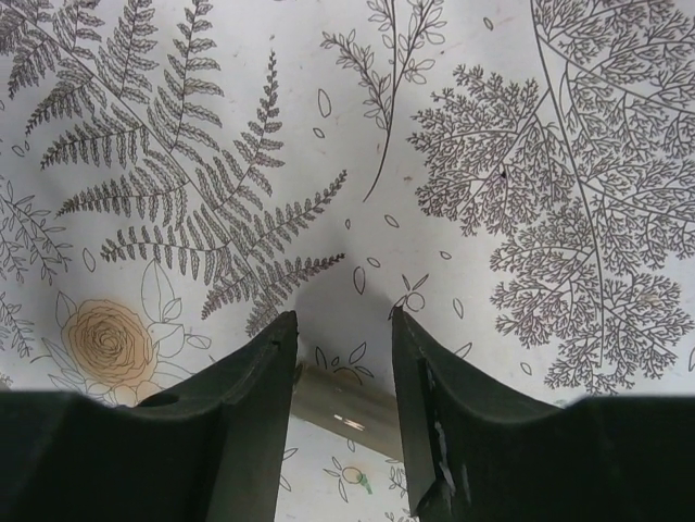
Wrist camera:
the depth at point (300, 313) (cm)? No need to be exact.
about 16 cm
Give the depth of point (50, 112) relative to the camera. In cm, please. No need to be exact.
about 15 cm
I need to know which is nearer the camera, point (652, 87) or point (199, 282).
point (652, 87)
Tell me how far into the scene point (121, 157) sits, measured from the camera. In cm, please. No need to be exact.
about 15 cm
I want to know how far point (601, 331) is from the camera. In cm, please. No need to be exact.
about 14 cm
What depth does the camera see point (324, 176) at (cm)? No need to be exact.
about 14 cm
